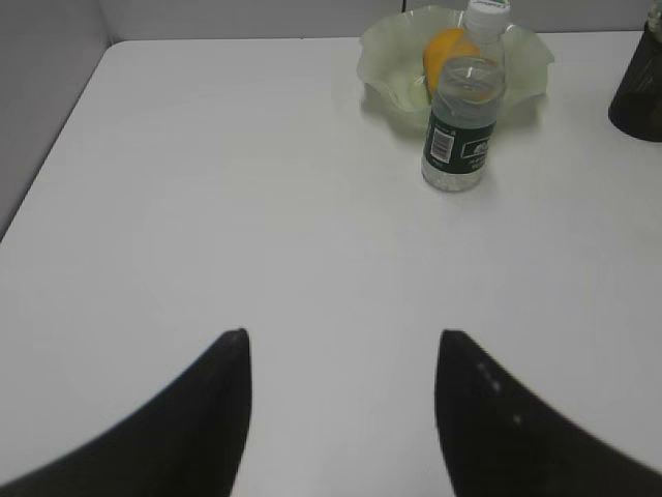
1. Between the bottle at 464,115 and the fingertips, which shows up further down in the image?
The fingertips are further down in the image.
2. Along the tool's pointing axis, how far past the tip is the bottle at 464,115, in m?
0.332 metres from the fingertips.
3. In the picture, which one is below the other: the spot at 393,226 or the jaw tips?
In the picture, the jaw tips are below the spot at 393,226.
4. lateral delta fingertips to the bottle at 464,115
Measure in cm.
10.6 centimetres right to line up with the bottle at 464,115.
